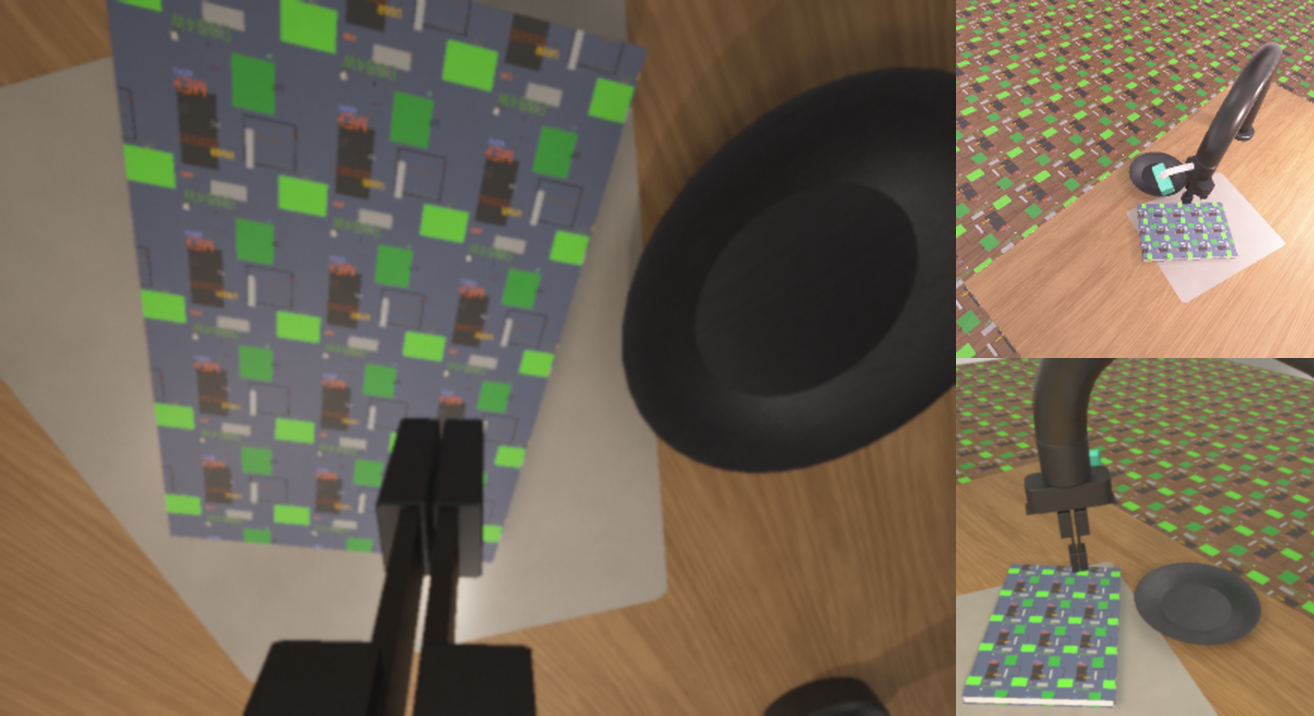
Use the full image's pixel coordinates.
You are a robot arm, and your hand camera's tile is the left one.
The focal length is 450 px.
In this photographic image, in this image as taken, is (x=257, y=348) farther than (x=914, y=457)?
No

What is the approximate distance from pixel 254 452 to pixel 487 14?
195mm

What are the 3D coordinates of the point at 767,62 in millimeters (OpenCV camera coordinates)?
(105, -108, 163)

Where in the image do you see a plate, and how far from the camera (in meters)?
(803,279), 0.196 meters

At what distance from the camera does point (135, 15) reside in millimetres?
135

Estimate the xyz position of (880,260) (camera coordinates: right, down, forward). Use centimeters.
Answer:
(17.5, -4.3, 19.4)

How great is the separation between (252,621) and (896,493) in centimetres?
39.1

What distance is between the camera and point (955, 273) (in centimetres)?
19.3

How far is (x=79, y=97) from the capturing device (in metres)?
0.153

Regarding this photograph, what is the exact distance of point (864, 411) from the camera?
219mm

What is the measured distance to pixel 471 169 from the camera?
0.523 feet

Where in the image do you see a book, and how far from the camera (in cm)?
(354,241), 16.7 cm

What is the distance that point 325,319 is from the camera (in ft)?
0.590

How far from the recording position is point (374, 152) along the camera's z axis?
0.155 metres

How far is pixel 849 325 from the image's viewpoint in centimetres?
20.7

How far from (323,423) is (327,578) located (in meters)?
0.118

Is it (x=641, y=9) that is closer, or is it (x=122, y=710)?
(x=641, y=9)

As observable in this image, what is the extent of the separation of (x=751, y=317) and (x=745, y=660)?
0.281m

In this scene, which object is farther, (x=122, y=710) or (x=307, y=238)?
(x=122, y=710)
